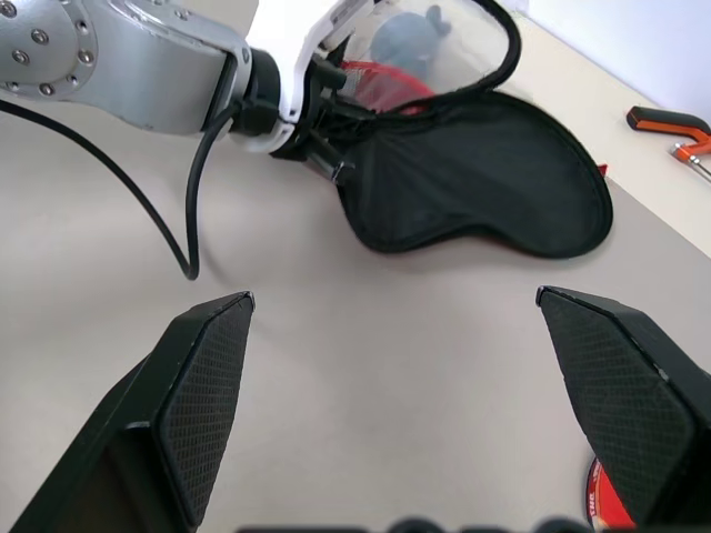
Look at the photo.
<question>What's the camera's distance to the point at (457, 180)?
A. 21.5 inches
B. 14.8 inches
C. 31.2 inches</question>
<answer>B.</answer>
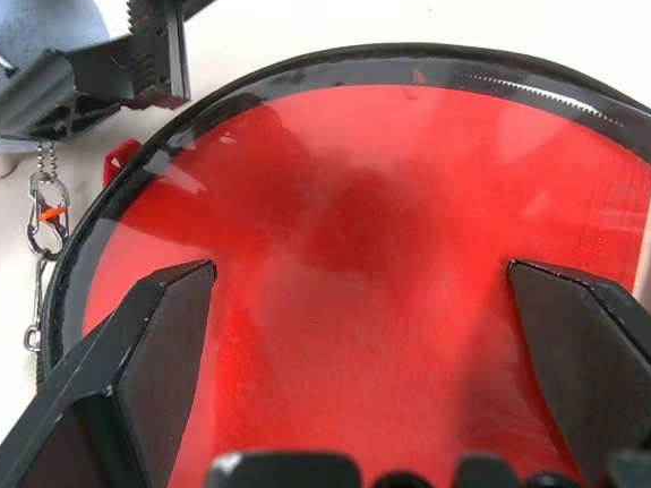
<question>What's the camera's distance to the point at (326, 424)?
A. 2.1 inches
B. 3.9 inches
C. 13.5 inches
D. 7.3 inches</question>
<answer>B.</answer>
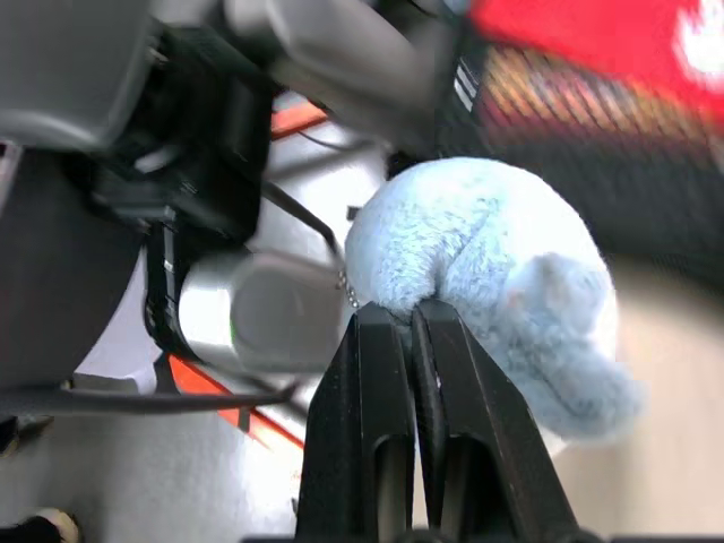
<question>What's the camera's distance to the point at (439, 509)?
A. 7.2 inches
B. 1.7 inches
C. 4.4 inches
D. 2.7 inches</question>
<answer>D.</answer>
